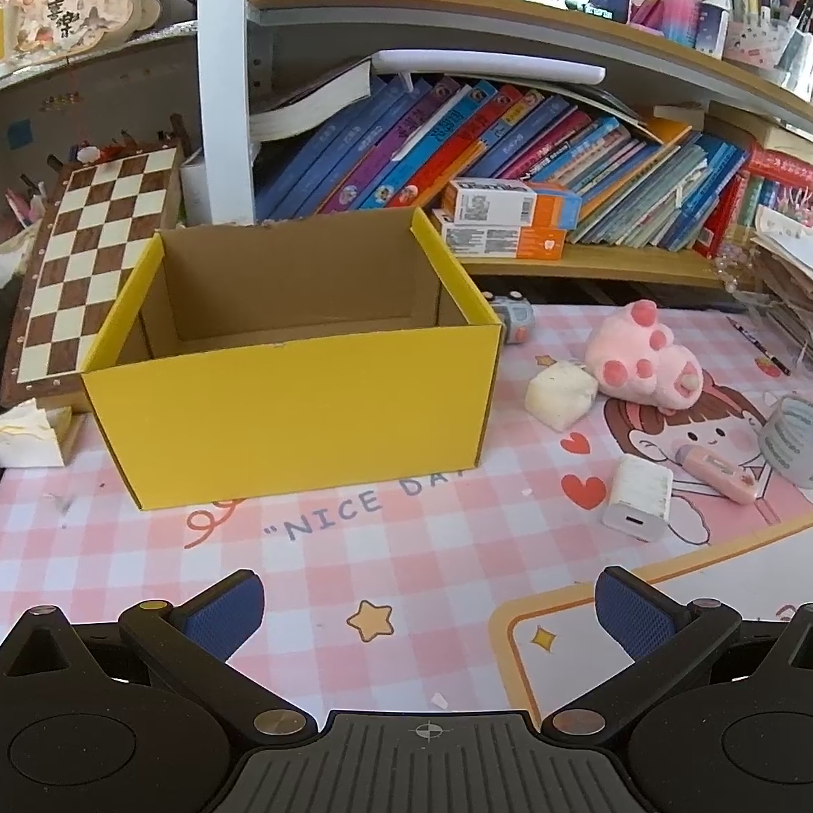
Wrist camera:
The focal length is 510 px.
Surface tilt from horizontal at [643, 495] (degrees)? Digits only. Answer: 3
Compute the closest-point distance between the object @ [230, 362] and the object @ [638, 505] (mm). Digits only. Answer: 94
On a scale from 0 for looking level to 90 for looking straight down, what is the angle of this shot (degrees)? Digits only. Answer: 40
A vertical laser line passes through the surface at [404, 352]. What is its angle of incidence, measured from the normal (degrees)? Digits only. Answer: 89
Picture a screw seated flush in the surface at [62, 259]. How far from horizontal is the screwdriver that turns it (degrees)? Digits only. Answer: 61
